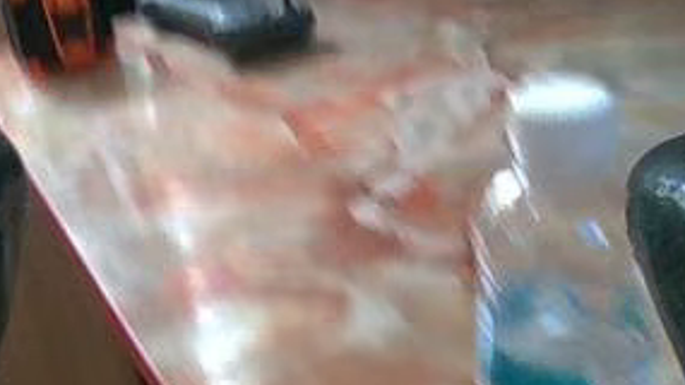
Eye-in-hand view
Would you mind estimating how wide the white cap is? Approx. 0.030 m.
